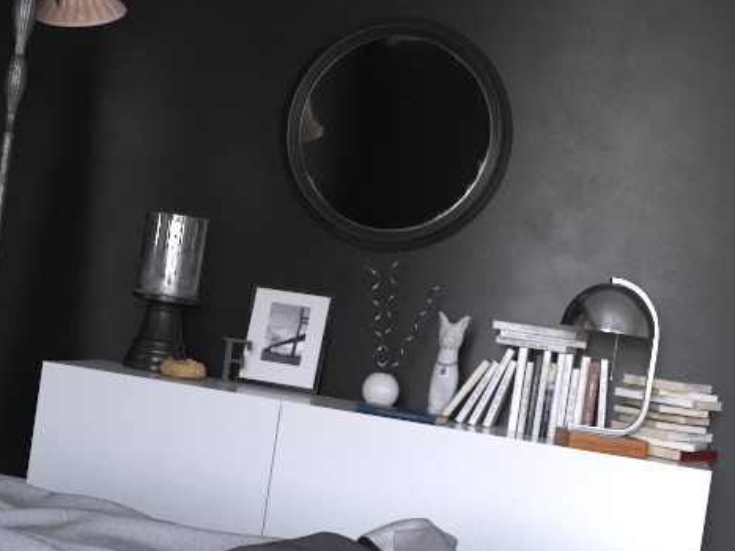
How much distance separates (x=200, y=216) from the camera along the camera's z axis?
5700 millimetres

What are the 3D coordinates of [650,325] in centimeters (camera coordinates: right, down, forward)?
(94, 17, 474)

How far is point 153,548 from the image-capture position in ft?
9.64

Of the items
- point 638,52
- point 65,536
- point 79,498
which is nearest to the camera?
point 65,536

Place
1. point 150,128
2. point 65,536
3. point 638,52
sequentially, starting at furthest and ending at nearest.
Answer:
point 150,128 → point 638,52 → point 65,536

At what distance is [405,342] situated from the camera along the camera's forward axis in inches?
206

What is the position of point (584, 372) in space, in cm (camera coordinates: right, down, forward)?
(77, 35, 505)

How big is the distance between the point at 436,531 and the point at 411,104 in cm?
267

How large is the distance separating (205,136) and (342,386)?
117cm

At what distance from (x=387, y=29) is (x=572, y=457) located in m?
1.87

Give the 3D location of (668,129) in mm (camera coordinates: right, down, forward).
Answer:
(1125, -545, 5356)

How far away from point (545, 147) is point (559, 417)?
1.08 metres

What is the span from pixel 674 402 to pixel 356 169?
5.04 feet

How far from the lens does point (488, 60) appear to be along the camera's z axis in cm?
547

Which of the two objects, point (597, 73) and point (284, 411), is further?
point (597, 73)

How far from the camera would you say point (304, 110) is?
221 inches

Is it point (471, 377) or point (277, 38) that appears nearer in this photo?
point (471, 377)

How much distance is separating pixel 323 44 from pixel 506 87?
29.3 inches

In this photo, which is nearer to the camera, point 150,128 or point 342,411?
point 342,411

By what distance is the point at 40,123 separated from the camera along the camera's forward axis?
5859 millimetres

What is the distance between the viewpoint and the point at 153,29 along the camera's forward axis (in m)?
5.78

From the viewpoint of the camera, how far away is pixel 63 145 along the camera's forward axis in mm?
5832

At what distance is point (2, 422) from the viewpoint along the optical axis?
19.1 ft
